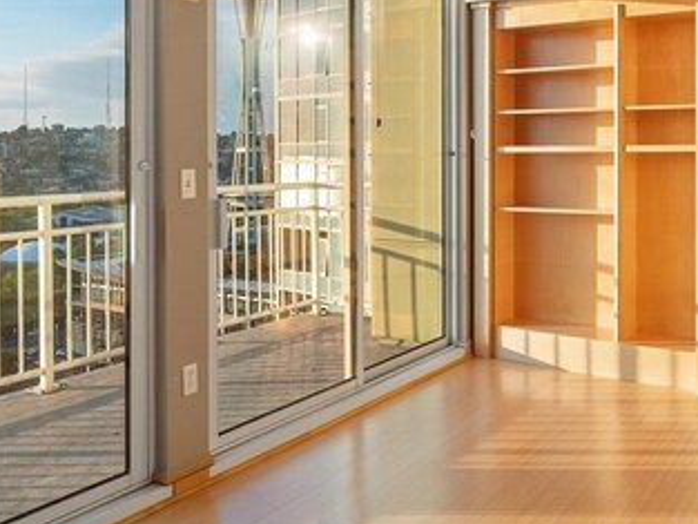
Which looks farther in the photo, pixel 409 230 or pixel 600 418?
pixel 409 230

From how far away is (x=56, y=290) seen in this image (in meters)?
3.48

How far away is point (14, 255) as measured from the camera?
3260 millimetres

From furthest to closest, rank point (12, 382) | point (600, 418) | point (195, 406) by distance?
point (600, 418) → point (195, 406) → point (12, 382)

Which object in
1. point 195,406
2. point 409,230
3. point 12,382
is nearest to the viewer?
point 12,382

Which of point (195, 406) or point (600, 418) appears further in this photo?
point (600, 418)

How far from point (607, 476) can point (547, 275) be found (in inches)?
98.4

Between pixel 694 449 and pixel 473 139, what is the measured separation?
8.65 ft

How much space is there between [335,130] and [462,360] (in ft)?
5.80

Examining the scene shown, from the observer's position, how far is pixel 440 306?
629cm

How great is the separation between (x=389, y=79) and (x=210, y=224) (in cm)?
203

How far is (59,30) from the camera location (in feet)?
11.2

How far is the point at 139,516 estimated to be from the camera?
3592 mm

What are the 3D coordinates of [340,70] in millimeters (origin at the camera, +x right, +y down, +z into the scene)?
(-39, -955, 5177)

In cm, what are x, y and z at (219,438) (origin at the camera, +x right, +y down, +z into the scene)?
(-51, 71, 420)

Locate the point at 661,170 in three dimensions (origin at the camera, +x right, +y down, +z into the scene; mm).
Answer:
(1788, -525, 5773)

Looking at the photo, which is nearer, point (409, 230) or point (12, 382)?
point (12, 382)

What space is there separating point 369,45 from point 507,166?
1310 millimetres

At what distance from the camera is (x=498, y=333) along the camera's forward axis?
6232 mm

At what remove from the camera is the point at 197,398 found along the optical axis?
3934 millimetres

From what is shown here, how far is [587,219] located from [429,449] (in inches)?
89.5

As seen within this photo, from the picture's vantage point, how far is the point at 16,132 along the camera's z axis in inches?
128

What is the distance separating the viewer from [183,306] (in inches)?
152
